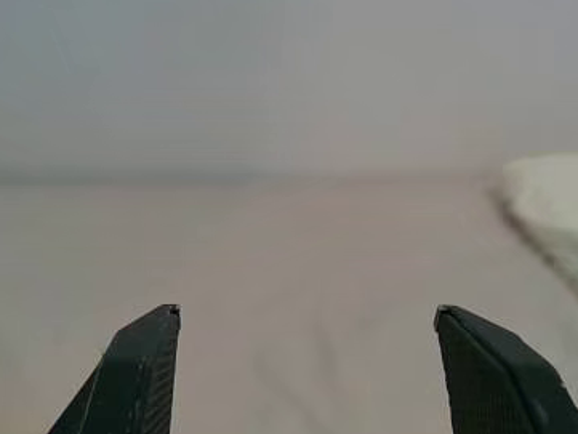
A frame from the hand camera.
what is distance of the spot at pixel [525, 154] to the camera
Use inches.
37.8 in or so.

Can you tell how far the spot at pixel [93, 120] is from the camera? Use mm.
847 mm from the camera.

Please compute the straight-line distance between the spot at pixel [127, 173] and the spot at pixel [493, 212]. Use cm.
About 49.5 cm, straight-line.

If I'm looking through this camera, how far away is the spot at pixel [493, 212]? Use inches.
Its depth is about 34.6 in.

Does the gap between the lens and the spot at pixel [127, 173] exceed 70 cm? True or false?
true

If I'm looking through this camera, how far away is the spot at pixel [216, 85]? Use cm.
The camera is 84.5 cm from the spot at pixel [216, 85].

